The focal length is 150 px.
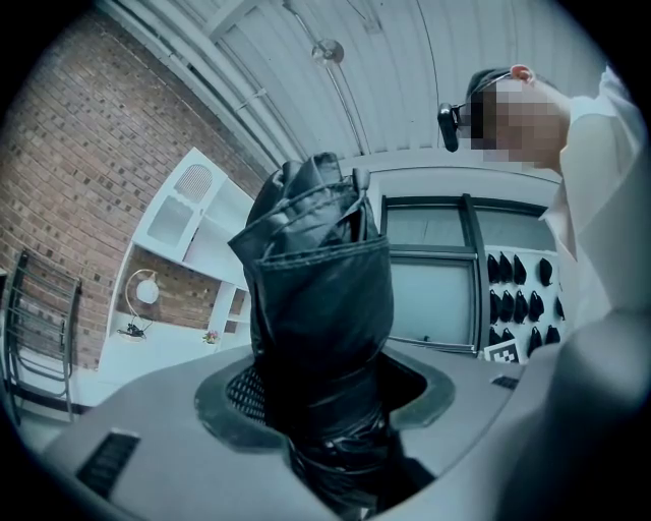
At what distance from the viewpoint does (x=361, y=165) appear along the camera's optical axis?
4.977ft

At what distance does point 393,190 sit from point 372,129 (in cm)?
69.7

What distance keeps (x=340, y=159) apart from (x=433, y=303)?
74.04 inches

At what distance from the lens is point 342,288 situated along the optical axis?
0.223 ft

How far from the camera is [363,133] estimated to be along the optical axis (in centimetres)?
130.9

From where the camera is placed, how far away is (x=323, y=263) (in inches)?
2.54

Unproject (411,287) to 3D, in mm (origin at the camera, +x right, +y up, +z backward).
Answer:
(785, -234, -1277)

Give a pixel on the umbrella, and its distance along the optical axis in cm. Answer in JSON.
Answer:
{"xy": [320, 295], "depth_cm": 6.7}

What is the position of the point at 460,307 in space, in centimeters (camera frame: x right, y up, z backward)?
(113.6, -38.8, -101.6)

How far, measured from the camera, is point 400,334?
1.172 meters

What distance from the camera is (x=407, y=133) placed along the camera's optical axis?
3.821 feet

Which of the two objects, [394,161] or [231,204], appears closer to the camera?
[231,204]

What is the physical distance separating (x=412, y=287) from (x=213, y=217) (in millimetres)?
1803

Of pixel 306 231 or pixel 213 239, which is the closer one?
pixel 306 231

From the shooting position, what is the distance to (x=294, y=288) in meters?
0.066

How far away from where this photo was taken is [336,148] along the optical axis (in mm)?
1554

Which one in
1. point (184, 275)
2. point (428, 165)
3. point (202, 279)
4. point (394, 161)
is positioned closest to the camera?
point (184, 275)

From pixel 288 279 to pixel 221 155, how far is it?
5.609 feet
